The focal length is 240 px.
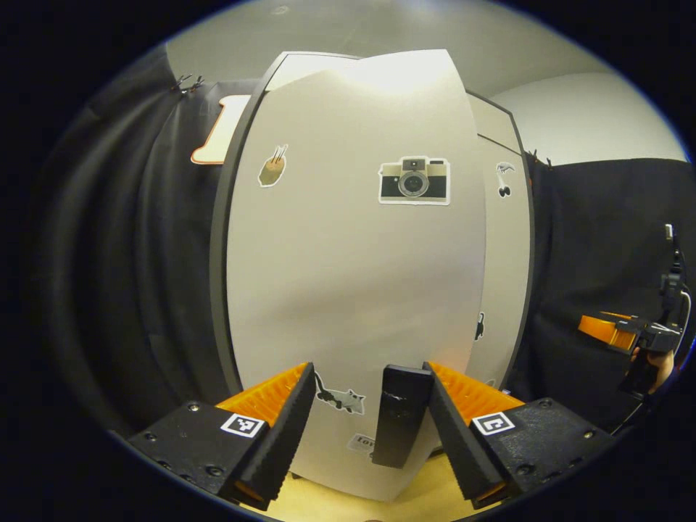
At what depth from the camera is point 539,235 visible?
819mm

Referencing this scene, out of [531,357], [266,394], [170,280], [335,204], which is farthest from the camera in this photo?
[531,357]

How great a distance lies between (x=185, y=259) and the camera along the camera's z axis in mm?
478

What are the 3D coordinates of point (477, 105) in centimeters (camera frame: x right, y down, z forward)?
(24.0, -34.7, 29.9)

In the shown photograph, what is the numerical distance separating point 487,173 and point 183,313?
750mm

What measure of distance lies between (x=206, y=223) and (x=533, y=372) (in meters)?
1.460

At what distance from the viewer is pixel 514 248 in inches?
12.53

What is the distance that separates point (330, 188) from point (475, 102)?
412 mm

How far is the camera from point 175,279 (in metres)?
0.465

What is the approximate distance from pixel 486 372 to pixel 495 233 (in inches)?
11.26

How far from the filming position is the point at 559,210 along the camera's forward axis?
76.3 cm

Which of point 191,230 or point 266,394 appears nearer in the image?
point 266,394

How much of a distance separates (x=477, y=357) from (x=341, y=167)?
37.6cm

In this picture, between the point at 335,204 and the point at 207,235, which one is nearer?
the point at 335,204

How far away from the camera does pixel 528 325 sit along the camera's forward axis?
0.852 metres

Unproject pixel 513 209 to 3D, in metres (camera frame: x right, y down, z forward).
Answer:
(0.281, -0.104, 0.315)

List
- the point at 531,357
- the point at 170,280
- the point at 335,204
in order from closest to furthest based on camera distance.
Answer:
1. the point at 335,204
2. the point at 170,280
3. the point at 531,357

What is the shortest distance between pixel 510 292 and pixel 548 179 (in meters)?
1.036

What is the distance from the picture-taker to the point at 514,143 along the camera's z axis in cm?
32.1

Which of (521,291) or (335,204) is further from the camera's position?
(521,291)

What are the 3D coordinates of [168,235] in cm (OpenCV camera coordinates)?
(-44.3, -7.1, 44.3)

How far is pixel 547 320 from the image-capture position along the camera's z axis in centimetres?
74.4

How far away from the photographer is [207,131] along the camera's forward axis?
438 millimetres
